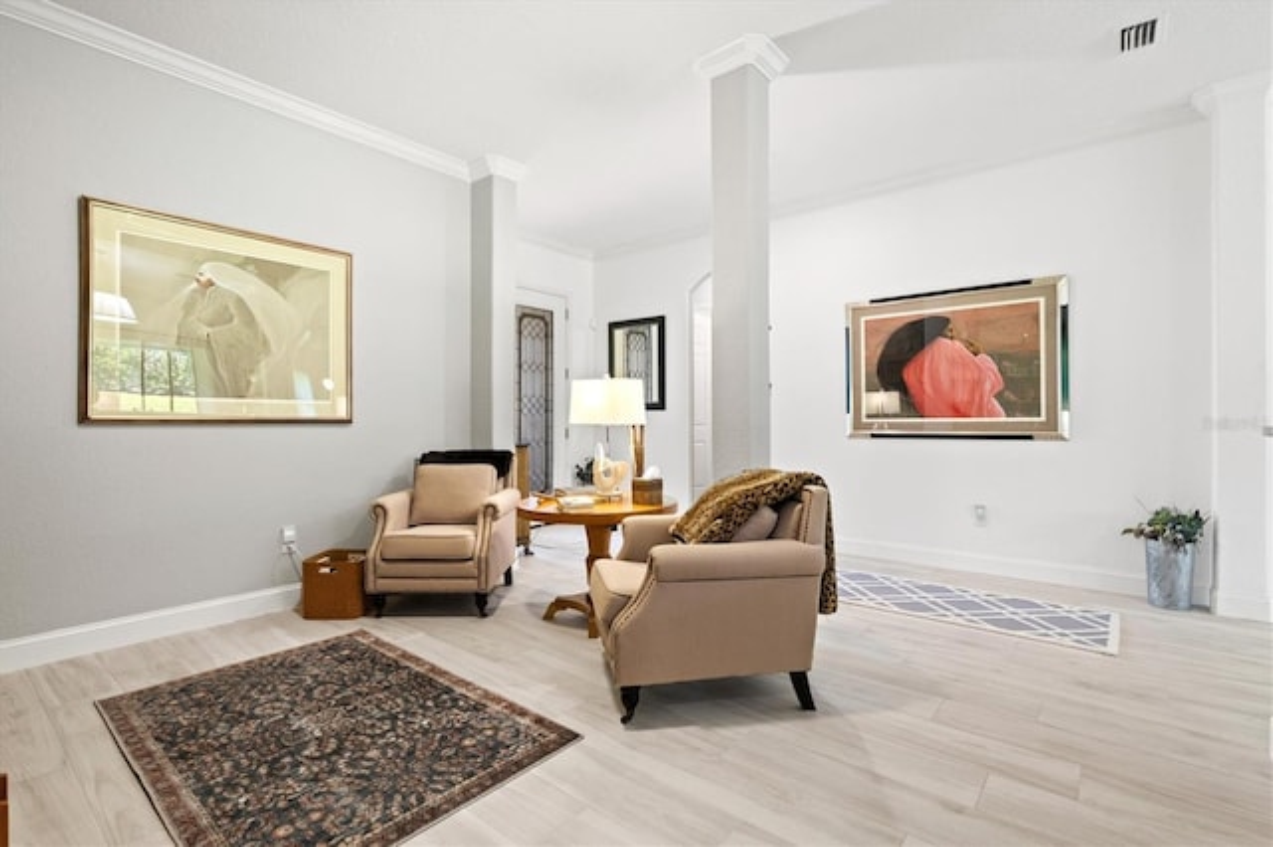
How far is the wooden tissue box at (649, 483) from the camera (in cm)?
323.2
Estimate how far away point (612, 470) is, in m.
3.41
